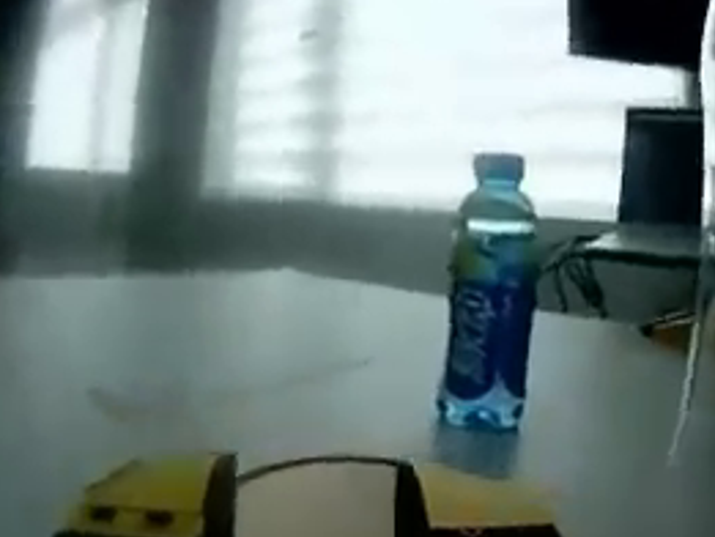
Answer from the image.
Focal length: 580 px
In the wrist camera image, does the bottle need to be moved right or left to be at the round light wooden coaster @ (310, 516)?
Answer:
left
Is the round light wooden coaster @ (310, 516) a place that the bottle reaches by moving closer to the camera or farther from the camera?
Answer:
closer
